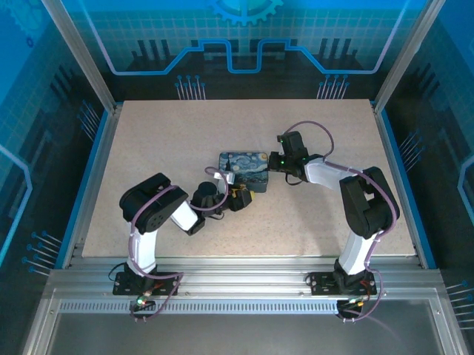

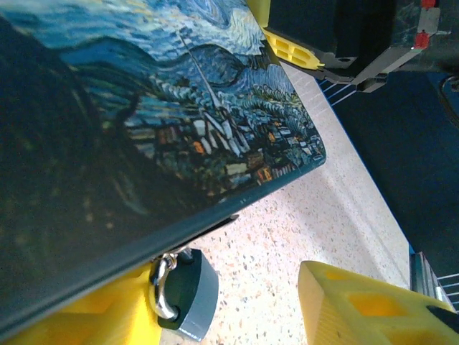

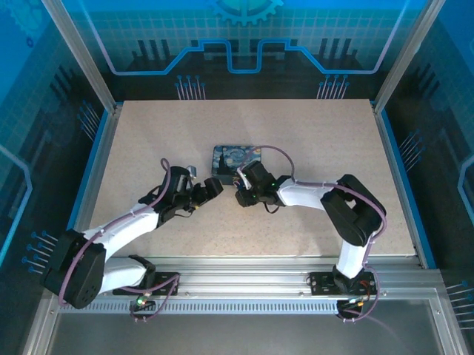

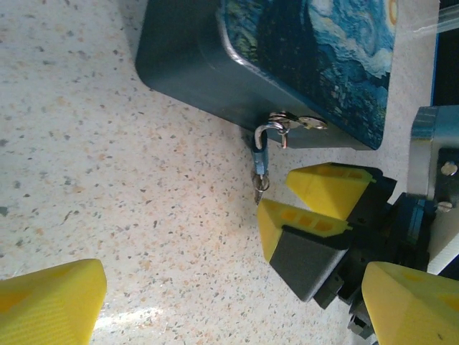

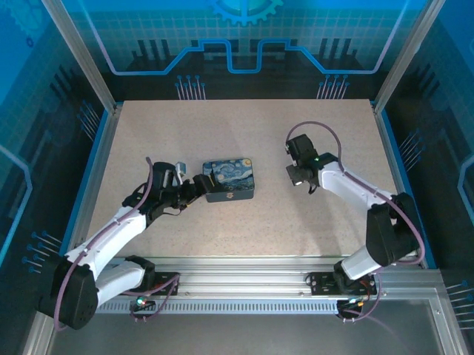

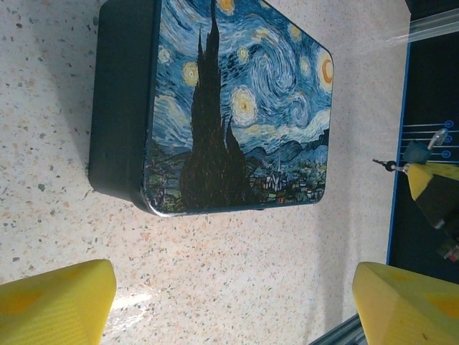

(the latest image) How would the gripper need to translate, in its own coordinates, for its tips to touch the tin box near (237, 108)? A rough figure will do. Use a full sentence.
In gripper coordinates, the offset from the fingertips to the tin box near (237, 108) is 0.00 m to the right, 0.03 m up and 0.09 m forward.
